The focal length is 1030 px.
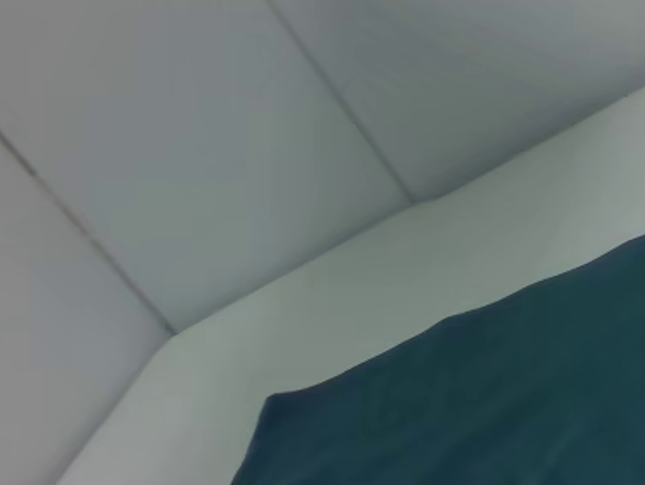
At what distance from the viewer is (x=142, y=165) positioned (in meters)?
1.14

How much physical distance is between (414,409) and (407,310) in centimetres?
16.7

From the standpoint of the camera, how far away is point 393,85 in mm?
979

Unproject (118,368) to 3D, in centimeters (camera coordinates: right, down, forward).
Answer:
(-23.6, 14.6, 119.9)

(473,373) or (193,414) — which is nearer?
(473,373)

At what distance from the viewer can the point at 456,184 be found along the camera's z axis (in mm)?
1006

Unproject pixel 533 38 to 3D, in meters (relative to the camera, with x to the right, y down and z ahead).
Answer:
(0.185, -0.178, 0.907)

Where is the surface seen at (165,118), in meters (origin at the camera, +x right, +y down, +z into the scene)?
(-0.162, -0.129, 1.091)

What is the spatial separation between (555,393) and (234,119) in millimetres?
581

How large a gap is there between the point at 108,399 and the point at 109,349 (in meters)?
0.06

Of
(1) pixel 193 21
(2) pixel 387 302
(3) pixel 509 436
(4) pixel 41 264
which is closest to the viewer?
(3) pixel 509 436

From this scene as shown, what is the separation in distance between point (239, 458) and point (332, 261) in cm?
31.7

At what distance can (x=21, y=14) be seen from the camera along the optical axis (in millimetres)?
1082

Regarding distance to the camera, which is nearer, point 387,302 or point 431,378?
point 431,378

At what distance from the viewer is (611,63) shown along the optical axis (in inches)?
35.23

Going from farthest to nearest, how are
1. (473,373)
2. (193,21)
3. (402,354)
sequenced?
(193,21), (402,354), (473,373)

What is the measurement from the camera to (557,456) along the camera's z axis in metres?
0.52

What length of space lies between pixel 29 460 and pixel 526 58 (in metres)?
0.64

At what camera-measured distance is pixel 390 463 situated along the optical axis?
629 mm

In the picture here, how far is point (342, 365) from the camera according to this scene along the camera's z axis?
81.8 centimetres

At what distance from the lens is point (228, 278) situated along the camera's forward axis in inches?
46.69

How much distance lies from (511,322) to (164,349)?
0.65 meters
